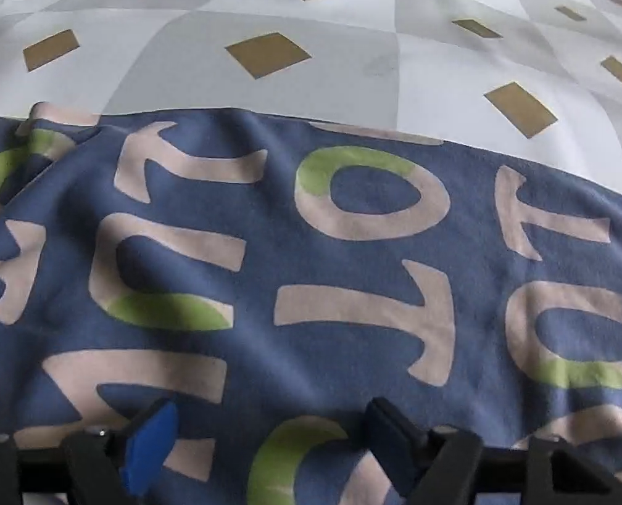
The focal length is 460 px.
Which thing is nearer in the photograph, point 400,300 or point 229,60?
point 400,300

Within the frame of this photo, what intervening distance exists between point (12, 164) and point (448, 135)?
25.1 cm

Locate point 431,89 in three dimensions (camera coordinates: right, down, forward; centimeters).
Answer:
(7.9, -10.6, 27.8)

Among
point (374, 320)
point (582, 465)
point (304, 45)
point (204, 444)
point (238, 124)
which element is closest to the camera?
point (582, 465)

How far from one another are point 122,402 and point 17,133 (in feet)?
0.60

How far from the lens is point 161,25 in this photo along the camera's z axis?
30.7 cm

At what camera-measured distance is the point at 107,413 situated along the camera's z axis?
14.9 centimetres

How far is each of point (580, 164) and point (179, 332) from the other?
261 mm

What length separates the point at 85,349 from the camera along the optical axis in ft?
0.53

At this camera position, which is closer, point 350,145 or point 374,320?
point 374,320

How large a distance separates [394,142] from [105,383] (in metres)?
0.19

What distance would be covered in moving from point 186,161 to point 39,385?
128mm

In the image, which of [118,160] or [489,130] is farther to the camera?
[489,130]

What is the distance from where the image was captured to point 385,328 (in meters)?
0.18

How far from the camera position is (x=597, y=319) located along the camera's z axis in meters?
0.19

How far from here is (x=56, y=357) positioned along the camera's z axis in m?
0.16

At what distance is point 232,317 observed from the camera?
0.576 feet

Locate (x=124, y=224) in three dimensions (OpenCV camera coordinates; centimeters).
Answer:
(-8.1, -1.4, 19.0)

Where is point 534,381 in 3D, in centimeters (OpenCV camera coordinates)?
(9.5, 5.2, 17.2)

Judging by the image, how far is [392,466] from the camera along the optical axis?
11.0 cm

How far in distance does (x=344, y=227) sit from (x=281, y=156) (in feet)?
0.17

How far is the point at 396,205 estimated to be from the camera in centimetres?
22.0

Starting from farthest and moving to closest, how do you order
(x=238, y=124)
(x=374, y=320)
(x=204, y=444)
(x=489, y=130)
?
(x=489, y=130) > (x=238, y=124) > (x=374, y=320) > (x=204, y=444)
